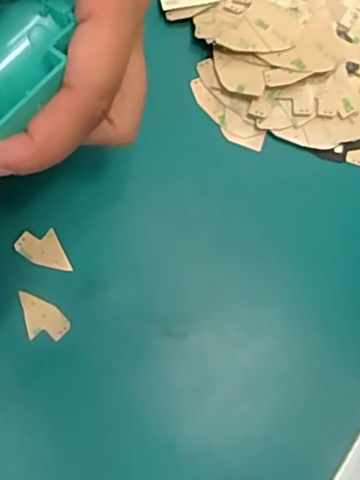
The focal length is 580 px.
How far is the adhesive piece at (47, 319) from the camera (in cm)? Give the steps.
Endpoints: (24, 321), (69, 321)
Physical span ≈ 2.0 cm
Apparent span = 69 - 24 = 45 px
Depth = focal length × physical span / apparent span = 580 × 2.0 / 45 = 25.8 cm
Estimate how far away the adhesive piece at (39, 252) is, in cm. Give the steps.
Endpoints: (13, 247), (69, 261)
Physical span ≈ 2.6 cm
Apparent span = √((69 - 13)² + (261 - 247)²) = 58 px
Depth = focal length × physical span / apparent span = 580 × 2.6 / 58 = 26.0 cm
